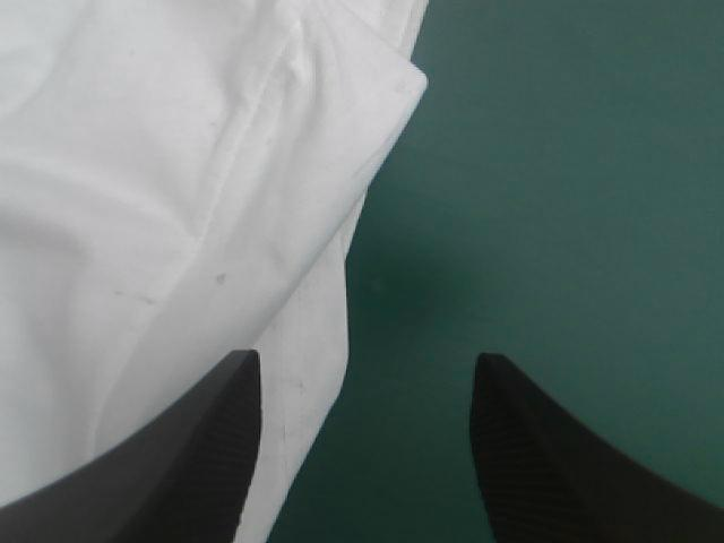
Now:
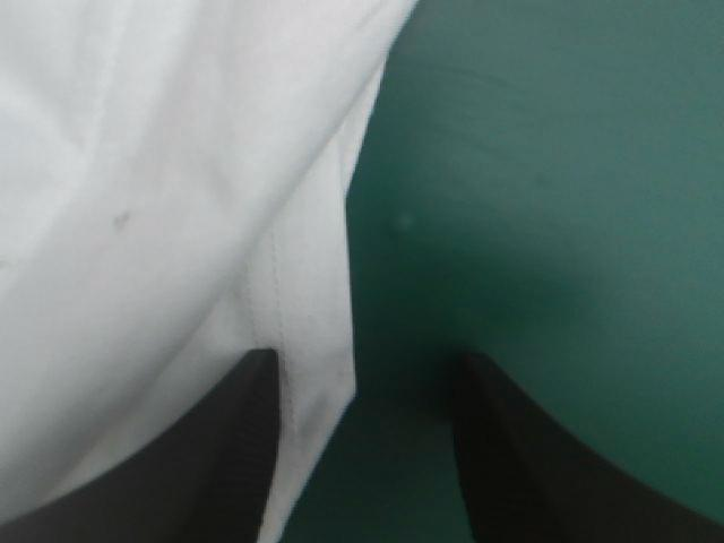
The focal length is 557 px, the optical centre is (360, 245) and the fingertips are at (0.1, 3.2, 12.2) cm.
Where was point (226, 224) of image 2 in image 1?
[279, 279]
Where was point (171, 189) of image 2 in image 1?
[248, 260]
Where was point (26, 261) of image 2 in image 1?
[164, 301]
